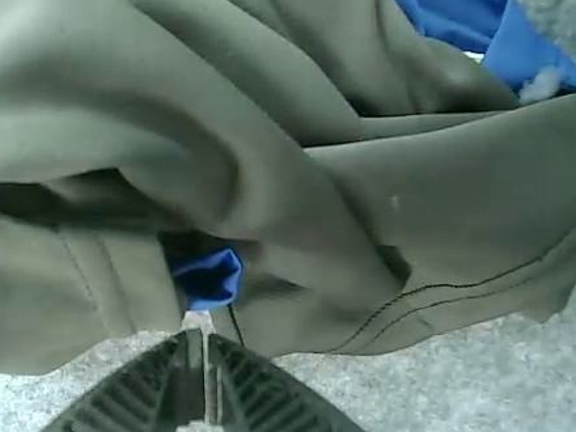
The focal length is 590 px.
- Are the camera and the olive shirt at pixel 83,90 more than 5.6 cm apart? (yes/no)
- yes
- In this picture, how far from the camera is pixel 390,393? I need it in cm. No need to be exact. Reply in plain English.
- The picture puts pixel 390,393 at a depth of 22 cm.
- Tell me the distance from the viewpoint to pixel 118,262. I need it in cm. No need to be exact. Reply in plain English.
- Pixel 118,262 lies at roughly 12 cm from the camera.
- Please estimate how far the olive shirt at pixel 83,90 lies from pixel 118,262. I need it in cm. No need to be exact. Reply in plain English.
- A string stretched from the olive shirt at pixel 83,90 to pixel 118,262 would measure 4 cm.
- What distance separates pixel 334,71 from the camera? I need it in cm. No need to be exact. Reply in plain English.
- Pixel 334,71 is at a depth of 15 cm.
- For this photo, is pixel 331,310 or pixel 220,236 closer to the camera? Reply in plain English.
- In the comparison between pixel 331,310 and pixel 220,236, the closer to the camera is pixel 220,236.
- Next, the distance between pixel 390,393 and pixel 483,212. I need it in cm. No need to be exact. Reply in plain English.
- The estimated distance from pixel 483,212 to pixel 390,393 is 10 cm.
